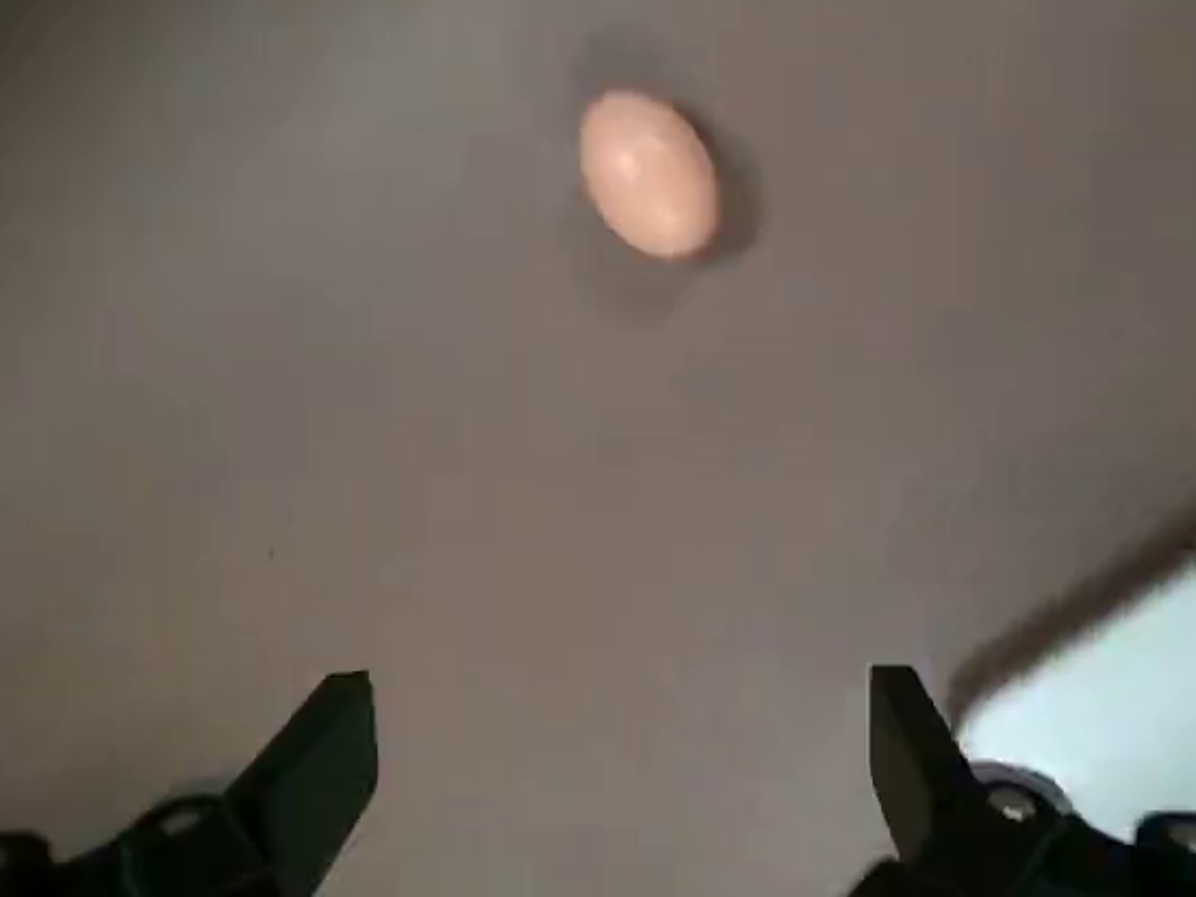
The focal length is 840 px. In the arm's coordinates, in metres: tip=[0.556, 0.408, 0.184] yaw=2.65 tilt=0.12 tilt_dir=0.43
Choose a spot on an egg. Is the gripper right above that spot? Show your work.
Egg: at (645, 163)
Going straight down, the gripper lands at: (688, 422)
Gap right in the picture: about -0.010 m
Gap up in the picture: about 0.097 m
Picture right, in the arm's axes = (cos(yaw), sin(yaw)) = (cos(2.65), sin(2.65)) = (-0.882, 0.472)
Picture up, in the arm's axes = (-sin(yaw), cos(yaw)) = (-0.472, -0.882)
Move = gap right * picture right + gap up * picture up = -0.010 * (-0.882, 0.472) + 0.097 * (-0.472, -0.882) = (-0.037, -0.090) m
New position = tip + move = (0.556, 0.408) + (-0.037, -0.090) = (0.519, 0.318) m
Length of the move = sqrt((-0.037)^2 + (-0.090)^2) = 0.097 m
Lined up (within 0.02 m)? 0.097 >= 0.02, so no
